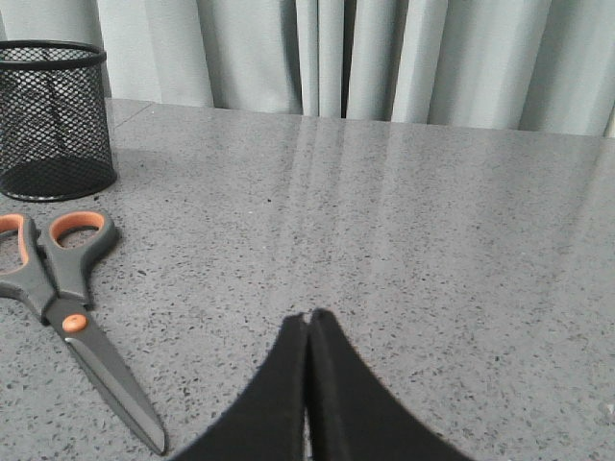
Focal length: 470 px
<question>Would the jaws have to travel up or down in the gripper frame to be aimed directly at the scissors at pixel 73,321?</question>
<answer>The gripper should go down.</answer>
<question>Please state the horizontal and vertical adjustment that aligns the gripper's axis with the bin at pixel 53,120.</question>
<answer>About 17.1 centimetres left and 2.2 centimetres up.</answer>
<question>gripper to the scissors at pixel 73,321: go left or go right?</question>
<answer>From what I can see, left.</answer>
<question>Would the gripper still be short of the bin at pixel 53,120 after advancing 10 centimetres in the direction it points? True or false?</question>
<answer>True.</answer>
